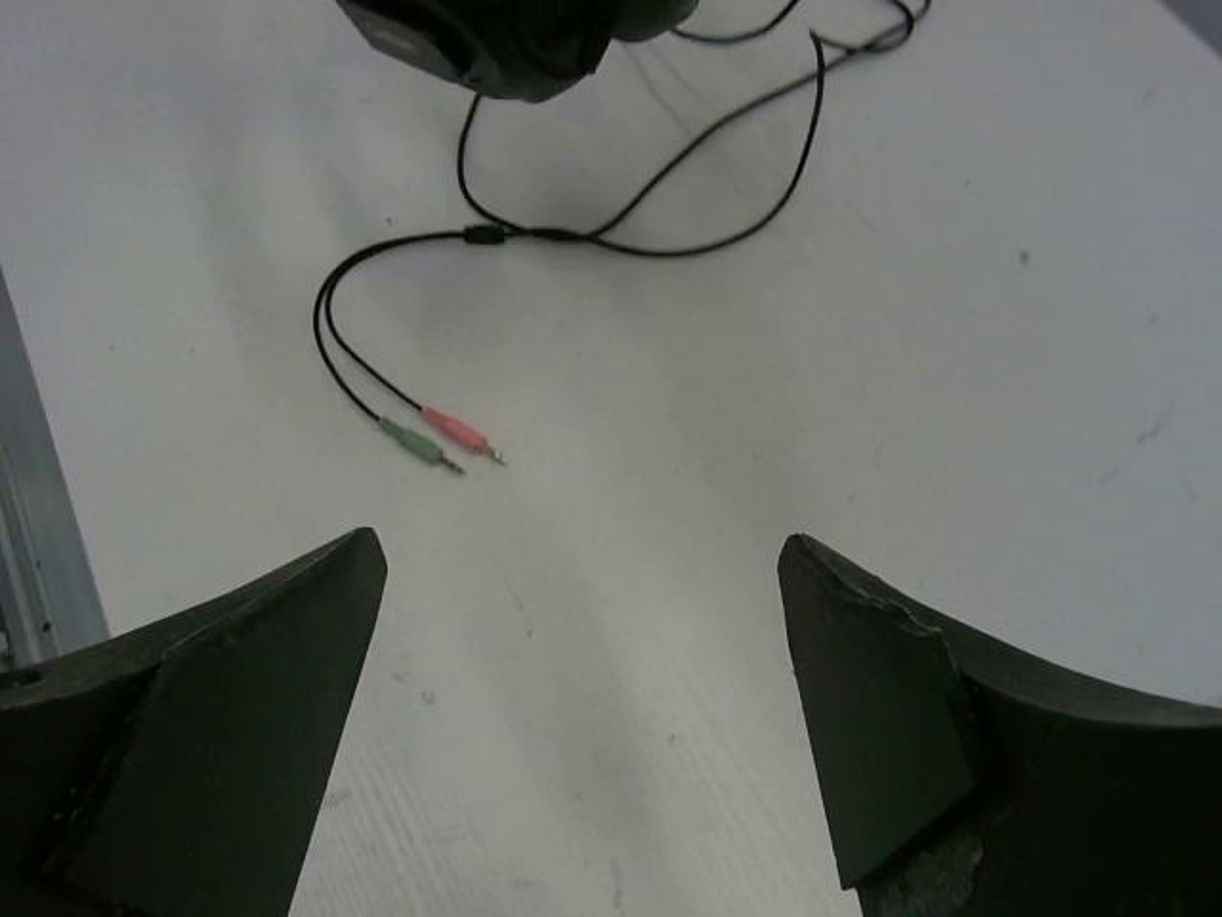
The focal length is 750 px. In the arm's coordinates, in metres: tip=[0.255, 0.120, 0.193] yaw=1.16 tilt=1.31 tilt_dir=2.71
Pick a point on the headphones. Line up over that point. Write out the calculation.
Headphones: pixel (506, 48)
Where the gripper would land: (562, 681)
Gap right in the image ~ -0.028 m
Gap up in the image ~ 0.173 m
Image right, in the arm's axes = (cos(yaw), sin(yaw)) = (cos(1.16), sin(1.16)) = (0.399, 0.917)
Image up, in the arm's axes = (-sin(yaw), cos(yaw)) = (-0.917, 0.399)
Move = gap right * image right + gap up * image up = -0.028 * (0.399, 0.917) + 0.173 * (-0.917, 0.399) = (-0.170, 0.043) m
New position = tip + move = (0.255, 0.120) + (-0.170, 0.043) = (0.085, 0.163) m
Distance to move = sqrt((-0.170)**2 + 0.043**2) = 0.175 m
Already lined up (within 0.02 m)? 0.175 >= 0.02, so no
